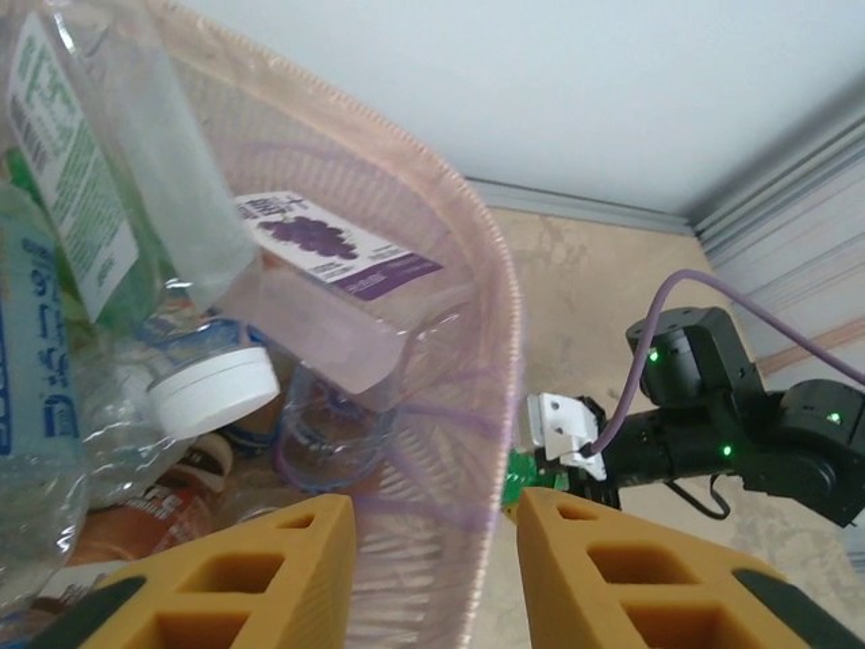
what's the forward distance to the bin at pixel column 453, row 229 from the fingertips along the tool axis
Reply in plain English.
=> 6.6 inches along the approach axis.
Do we move right or left to line up with the green label at pixel column 95, row 203? Reply in plain English.
=> left
Does the end effector have to travel left to line up with the purple grape label at pixel column 318, row 250?
=> Yes.
Operator here: in the gripper camera, should I jog up or down to aim at the green label at pixel column 95, row 203? Reply in plain English.
=> The gripper should go up.
From the tips of the fingers, how far forward along the approach axis is the purple grape label at pixel column 318, row 250? Reply in plain English.
=> The purple grape label at pixel column 318, row 250 is 5.3 inches ahead.
how far till the fingertips are even with the green label at pixel column 95, row 203
Reply in plain English.
=> It's 4.2 inches.
Where is the bin at pixel column 453, row 229 left-right relative to the gripper fingers, and how far? Reply in plain English.
=> My estimate is 0.4 inches right.
